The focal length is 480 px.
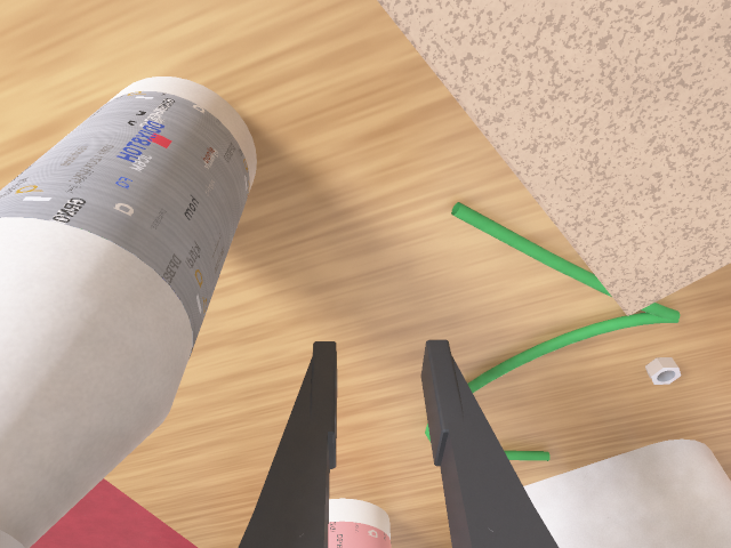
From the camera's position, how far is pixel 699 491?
10.20 inches

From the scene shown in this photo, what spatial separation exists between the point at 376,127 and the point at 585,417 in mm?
206

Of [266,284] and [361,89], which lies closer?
[361,89]

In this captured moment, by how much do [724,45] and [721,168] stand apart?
2.6 centimetres

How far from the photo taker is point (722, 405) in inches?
10.37

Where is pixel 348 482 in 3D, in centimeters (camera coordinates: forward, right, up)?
(30.8, -1.1, -13.4)

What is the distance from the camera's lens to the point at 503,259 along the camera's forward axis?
0.199m

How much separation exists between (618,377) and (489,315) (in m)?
0.086

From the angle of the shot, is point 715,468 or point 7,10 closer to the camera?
point 7,10

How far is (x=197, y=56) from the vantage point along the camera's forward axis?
14.8cm

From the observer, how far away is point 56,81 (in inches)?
6.00

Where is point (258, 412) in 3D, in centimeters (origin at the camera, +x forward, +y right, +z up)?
(26.1, -5.8, -7.6)

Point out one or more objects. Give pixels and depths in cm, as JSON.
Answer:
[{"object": "box", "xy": [601, 122], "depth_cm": 9.3}, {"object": "bottle", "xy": [109, 287], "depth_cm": 8.2}, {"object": "nut", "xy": [663, 370], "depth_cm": 23.4}]

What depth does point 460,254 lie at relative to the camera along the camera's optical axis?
0.197 meters

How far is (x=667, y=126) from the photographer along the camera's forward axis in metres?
0.094

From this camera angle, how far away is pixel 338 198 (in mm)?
180

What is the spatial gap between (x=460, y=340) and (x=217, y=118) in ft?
0.480

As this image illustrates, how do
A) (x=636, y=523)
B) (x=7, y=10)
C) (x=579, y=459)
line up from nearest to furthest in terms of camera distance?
1. (x=7, y=10)
2. (x=636, y=523)
3. (x=579, y=459)
